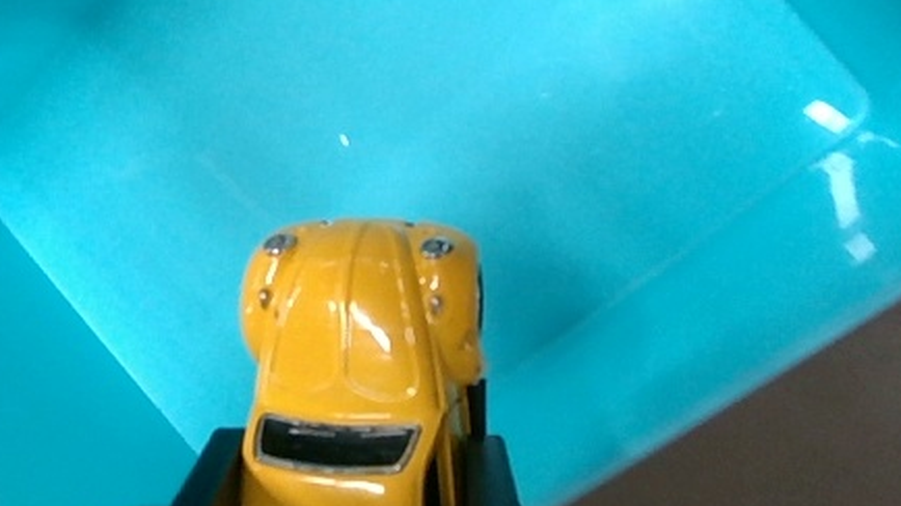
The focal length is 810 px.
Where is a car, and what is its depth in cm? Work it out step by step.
Pixel: (349, 444)
Edge pixels: (244, 454), (462, 456)
Apparent size = √((462 − 244)² + (456 − 454)²) = 218 px
True size ≈ 3.9 cm
Distance = focal length × true size / apparent size = 810 × 3.9 / 218 = 14.5 cm
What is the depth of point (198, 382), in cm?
35.1
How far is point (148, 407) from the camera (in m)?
0.355
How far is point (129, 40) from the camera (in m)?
0.323
